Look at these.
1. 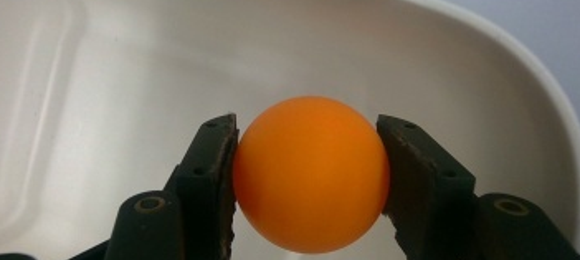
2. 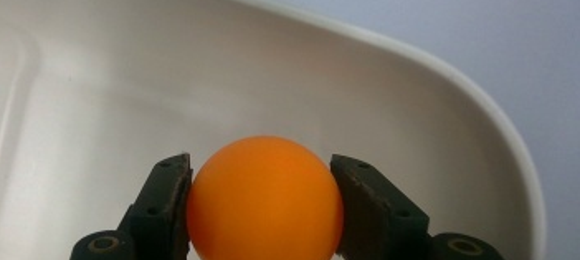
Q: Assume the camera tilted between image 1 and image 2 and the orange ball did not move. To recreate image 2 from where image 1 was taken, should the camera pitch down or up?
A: up
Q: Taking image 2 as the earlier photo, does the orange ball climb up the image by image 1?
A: yes
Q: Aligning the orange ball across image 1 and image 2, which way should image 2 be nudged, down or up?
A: up
